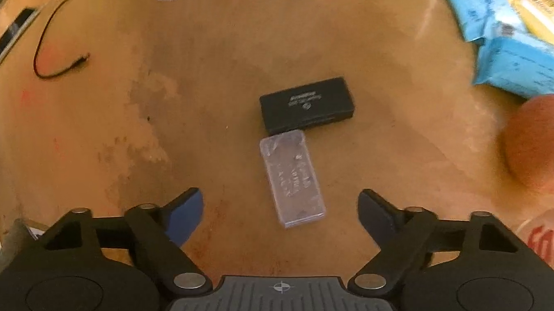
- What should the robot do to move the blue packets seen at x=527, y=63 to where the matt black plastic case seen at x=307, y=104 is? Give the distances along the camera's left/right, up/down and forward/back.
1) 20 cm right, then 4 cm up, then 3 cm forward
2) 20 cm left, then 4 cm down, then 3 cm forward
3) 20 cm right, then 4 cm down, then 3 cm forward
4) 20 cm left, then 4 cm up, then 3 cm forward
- 2
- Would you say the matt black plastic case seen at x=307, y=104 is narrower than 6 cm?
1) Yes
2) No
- 1
